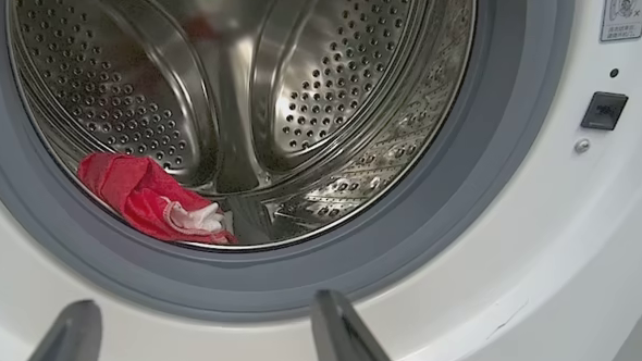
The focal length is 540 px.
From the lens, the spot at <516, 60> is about 310 mm away.
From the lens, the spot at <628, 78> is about 330 mm away.
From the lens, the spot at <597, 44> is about 315 mm away.
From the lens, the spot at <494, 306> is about 381 mm away.
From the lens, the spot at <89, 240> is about 289 mm away.
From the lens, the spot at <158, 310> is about 325 mm away.
